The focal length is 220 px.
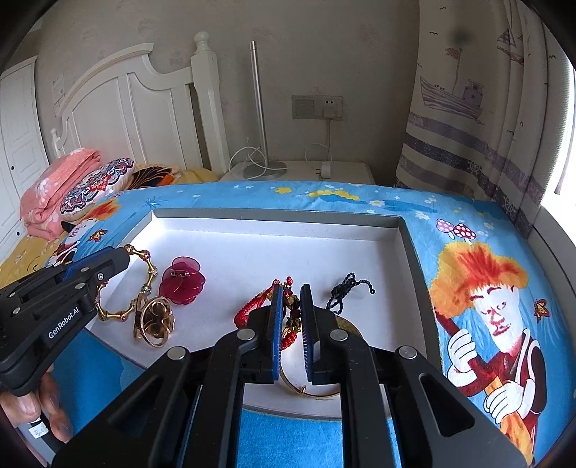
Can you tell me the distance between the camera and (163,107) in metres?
0.688

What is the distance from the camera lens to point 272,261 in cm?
20.6

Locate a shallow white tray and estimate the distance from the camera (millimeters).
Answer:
(273, 219), 226 millimeters

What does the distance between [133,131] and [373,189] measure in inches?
42.02

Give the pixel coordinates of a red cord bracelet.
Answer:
(254,305)

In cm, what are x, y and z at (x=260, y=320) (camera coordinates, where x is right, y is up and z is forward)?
(-1.2, -3.5, 9.1)

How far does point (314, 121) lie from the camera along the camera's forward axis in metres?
0.714

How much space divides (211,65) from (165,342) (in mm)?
833

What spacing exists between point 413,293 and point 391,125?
2.398 feet

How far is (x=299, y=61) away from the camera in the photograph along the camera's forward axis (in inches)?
22.69

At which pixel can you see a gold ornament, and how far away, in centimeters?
[155,320], 14.6 centimeters

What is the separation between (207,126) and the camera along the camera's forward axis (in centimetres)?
71.0

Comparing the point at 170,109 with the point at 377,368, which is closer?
the point at 377,368

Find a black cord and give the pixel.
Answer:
(347, 284)

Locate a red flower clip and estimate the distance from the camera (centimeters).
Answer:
(182,280), 16.8 centimeters

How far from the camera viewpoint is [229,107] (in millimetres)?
716

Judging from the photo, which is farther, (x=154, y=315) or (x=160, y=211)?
(x=160, y=211)

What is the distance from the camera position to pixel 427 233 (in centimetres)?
22.3

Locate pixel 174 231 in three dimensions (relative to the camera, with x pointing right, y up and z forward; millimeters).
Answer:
(-143, 8, 251)

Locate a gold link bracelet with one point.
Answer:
(146, 288)

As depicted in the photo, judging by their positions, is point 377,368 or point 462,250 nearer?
point 377,368

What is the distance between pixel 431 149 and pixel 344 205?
0.332 meters

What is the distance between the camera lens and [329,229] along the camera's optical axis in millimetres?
219
